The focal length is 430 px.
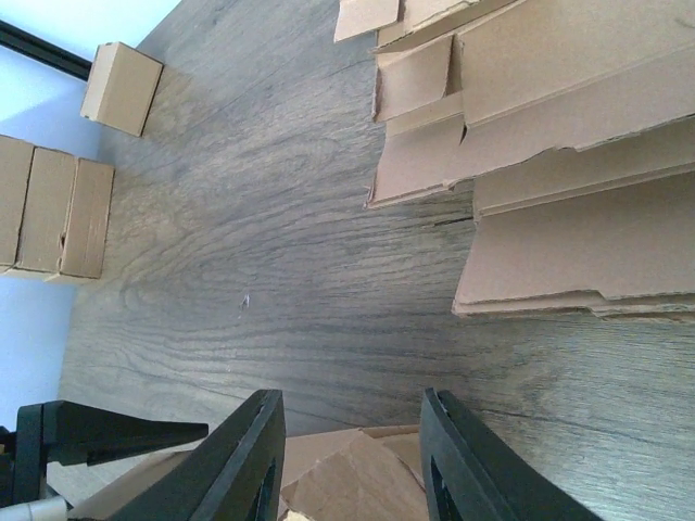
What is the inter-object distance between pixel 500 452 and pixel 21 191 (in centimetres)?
71.0

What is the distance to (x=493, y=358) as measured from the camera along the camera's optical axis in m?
0.217

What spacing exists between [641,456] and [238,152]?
0.389 m

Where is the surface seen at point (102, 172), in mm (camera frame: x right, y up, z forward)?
(-377, 138, 653)

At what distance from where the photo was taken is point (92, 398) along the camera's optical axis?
576mm

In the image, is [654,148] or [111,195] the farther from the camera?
[111,195]

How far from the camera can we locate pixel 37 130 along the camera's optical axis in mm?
743

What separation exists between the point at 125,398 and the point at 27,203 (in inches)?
12.36

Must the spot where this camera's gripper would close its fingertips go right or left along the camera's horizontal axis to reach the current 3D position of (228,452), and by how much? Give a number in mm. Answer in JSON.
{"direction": "left", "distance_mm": 20}

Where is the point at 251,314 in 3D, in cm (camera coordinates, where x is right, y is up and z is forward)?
(-8.1, -4.6, 36.3)

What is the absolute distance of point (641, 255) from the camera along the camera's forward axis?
0.504 ft

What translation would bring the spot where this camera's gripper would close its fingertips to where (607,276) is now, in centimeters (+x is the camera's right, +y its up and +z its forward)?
(9.6, 2.9, 6.1)

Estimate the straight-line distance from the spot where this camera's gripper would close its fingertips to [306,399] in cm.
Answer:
21.8

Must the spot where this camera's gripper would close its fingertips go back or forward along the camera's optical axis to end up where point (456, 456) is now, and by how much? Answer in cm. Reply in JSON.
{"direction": "back", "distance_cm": 2.5}

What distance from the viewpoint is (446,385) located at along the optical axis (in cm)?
23.2

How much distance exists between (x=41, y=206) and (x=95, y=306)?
0.160 meters

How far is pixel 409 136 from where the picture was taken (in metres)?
0.265

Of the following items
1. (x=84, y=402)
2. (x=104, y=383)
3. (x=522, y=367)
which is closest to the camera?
(x=522, y=367)

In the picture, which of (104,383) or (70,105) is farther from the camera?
(70,105)

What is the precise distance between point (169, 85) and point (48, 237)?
0.903ft

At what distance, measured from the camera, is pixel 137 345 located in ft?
1.664

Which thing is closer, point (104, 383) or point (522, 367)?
point (522, 367)

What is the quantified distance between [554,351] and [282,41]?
0.361 meters

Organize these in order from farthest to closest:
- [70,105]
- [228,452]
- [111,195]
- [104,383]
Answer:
[70,105], [111,195], [104,383], [228,452]

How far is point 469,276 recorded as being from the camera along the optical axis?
200 millimetres

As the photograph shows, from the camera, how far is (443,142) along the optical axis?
0.240 m

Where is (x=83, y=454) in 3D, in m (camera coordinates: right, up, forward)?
(-0.128, -0.094, 0.204)
